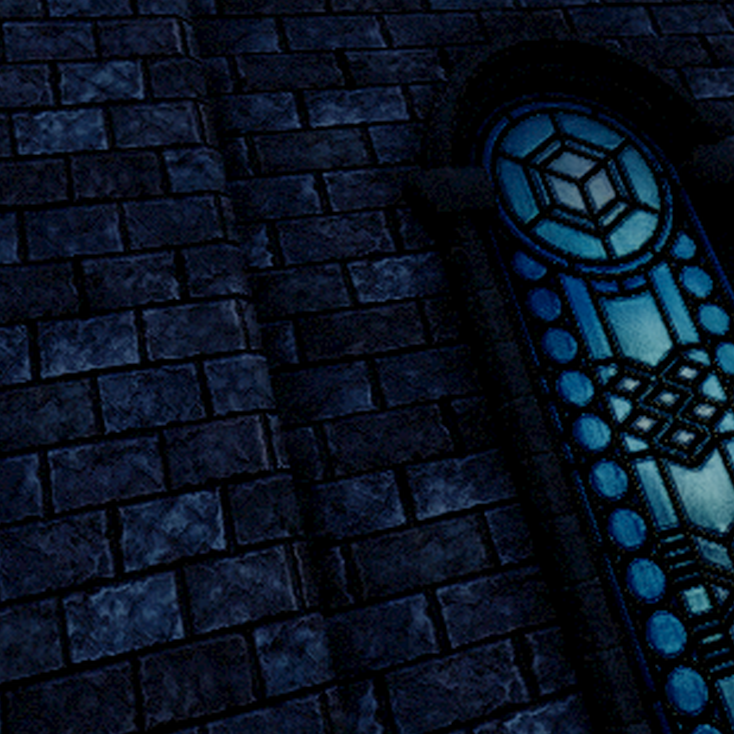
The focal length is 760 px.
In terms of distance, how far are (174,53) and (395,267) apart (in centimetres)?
106

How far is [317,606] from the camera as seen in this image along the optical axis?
204 centimetres

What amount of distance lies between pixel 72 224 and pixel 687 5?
120 inches

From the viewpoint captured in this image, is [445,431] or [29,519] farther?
[445,431]

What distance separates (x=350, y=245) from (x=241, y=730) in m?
1.57

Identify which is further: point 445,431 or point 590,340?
point 590,340

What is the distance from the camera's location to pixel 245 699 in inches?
74.6

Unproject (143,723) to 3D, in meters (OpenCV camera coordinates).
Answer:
(-0.53, 0.84, 1.83)

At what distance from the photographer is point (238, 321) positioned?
2.26m

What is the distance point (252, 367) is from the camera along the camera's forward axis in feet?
7.27

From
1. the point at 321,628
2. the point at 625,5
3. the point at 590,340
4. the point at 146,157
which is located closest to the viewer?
the point at 321,628

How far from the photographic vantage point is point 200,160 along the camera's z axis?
2.44 meters

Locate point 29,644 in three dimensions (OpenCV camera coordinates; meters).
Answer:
(-0.81, 0.66, 1.83)

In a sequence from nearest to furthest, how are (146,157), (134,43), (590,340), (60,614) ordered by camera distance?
(60,614), (146,157), (134,43), (590,340)

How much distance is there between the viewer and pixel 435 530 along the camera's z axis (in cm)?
238

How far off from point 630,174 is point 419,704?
221 cm

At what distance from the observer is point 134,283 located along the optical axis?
2230 millimetres

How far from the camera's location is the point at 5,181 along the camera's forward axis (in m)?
2.26

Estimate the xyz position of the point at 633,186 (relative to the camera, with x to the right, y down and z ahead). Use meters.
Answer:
(1.09, -0.75, 3.12)

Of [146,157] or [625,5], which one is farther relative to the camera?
[625,5]

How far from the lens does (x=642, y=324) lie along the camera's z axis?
287 cm

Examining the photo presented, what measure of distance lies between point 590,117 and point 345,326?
1.52 metres

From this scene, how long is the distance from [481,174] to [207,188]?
3.27 feet
